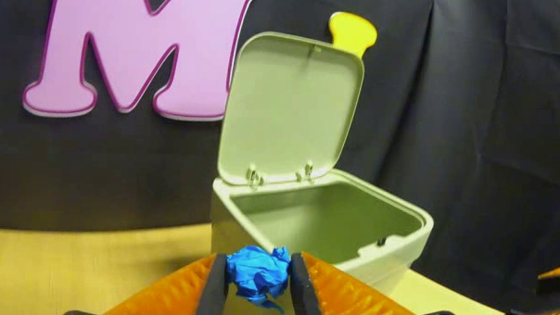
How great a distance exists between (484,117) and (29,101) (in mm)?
1049

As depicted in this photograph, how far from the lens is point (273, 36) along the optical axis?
0.30 metres

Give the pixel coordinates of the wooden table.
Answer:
(5,283)

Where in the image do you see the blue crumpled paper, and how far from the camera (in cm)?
(258, 271), 13.4 cm

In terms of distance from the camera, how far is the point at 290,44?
1.037 ft

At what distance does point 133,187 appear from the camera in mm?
481

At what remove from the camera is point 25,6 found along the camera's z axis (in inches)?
9.22

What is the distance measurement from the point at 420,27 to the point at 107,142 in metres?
0.86

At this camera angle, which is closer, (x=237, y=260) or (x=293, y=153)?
(x=237, y=260)

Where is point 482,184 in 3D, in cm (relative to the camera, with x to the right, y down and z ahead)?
(59.4, 10.9, 72.6)

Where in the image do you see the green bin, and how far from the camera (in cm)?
(311, 237), 46.2 cm

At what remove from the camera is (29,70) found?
0.928 feet

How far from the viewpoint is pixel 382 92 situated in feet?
2.43

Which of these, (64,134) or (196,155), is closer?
(64,134)

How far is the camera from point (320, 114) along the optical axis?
15.20 inches

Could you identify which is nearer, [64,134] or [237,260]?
[237,260]

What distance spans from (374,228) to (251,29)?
396 millimetres

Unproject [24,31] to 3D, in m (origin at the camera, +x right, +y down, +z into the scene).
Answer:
(-0.340, -0.181, 0.251)

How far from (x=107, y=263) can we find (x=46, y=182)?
200mm

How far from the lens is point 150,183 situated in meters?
0.50
